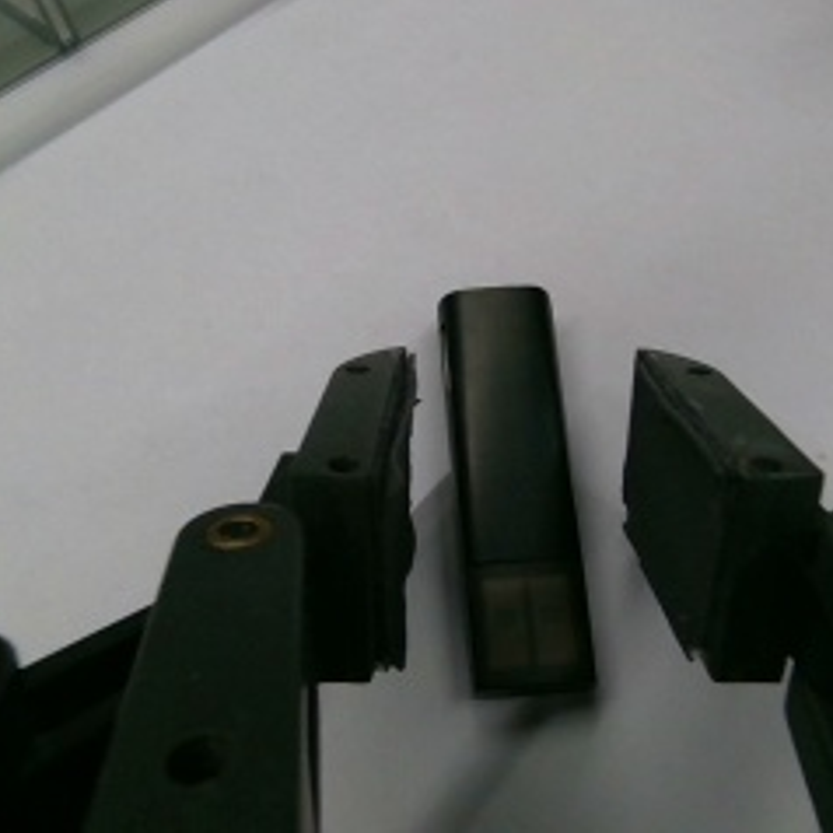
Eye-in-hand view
> Ignore everything else; how wide is the small black bar? Report lengths in mm.
16mm
> Quick one: depth of the small black bar? Report lengths in mm.
108mm
> How long is it, the small black bar? Report lengths in mm.
61mm
